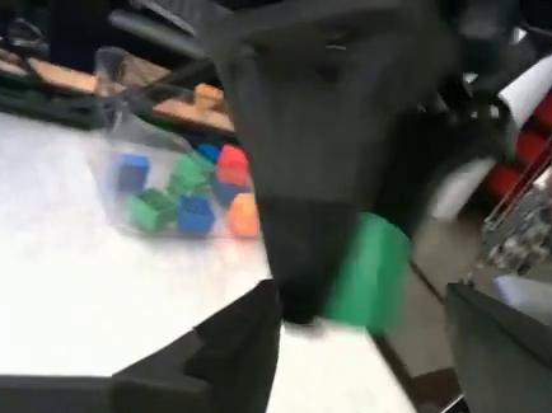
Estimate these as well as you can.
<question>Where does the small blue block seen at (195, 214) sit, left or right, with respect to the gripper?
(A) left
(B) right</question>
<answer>A</answer>
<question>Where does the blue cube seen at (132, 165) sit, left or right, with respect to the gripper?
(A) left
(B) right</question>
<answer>A</answer>
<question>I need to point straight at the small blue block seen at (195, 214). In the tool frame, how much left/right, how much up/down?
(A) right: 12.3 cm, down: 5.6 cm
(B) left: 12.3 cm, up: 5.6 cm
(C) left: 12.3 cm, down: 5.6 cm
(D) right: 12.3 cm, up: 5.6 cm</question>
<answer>C</answer>
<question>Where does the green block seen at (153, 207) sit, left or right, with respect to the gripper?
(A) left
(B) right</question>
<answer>A</answer>
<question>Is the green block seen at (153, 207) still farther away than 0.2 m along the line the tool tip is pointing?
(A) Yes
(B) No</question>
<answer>A</answer>
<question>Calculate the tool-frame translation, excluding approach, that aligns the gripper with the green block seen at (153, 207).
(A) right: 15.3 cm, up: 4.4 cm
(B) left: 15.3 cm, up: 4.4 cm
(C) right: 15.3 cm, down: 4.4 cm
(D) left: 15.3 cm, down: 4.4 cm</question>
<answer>D</answer>
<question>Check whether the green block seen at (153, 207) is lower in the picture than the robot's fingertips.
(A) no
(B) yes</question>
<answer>A</answer>
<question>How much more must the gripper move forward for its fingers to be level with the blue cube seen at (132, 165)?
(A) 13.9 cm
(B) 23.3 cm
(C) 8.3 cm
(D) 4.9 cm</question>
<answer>B</answer>
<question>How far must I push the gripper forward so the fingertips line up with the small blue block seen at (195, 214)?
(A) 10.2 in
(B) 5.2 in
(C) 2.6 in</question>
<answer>A</answer>
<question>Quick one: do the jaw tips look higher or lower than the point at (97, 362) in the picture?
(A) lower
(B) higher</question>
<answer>B</answer>
